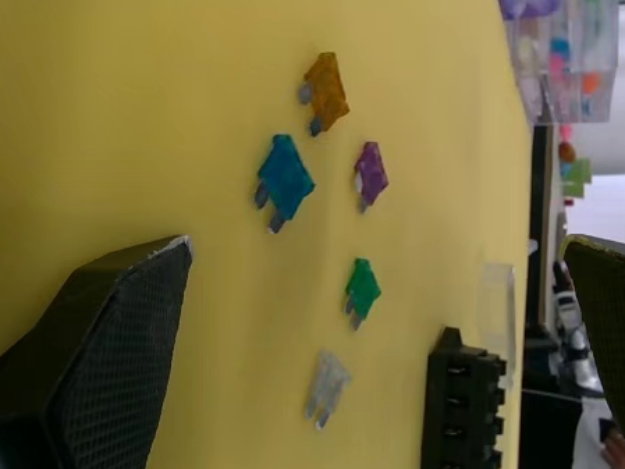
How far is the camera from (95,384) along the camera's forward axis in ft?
0.211

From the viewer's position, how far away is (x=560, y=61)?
0.630 m

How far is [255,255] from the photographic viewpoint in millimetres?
124

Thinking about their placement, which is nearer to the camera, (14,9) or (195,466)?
(14,9)

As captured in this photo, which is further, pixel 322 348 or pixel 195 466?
pixel 322 348

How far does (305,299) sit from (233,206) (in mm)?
42

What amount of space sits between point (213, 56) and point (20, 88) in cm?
4.4

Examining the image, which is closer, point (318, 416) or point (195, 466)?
point (195, 466)

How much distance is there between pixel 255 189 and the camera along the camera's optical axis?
123 millimetres

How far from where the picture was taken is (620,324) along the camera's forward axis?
8.2cm

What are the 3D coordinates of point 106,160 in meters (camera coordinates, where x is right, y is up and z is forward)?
(-0.032, 0.011, 0.084)

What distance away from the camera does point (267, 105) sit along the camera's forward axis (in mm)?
126

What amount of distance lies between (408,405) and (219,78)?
0.589 feet

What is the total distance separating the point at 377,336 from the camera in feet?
0.661

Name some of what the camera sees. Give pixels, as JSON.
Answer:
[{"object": "clear cover", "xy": [497, 311]}]

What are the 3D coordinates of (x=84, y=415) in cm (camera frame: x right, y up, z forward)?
(-2.5, -2.0, 6.2)

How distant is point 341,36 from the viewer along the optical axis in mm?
163

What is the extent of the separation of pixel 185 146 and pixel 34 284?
0.126 ft
